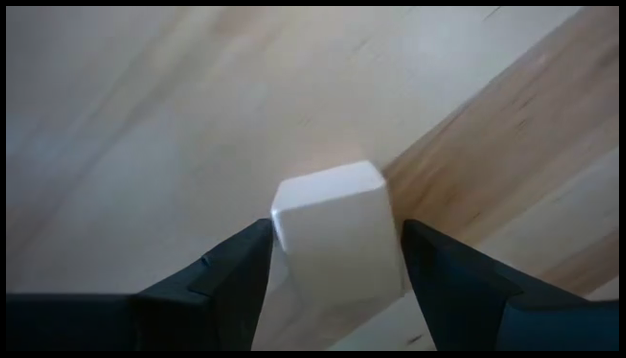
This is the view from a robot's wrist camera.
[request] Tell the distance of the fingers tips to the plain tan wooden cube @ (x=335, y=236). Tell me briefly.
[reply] Measured from the fingertips, the plain tan wooden cube @ (x=335, y=236) is 21 mm away.
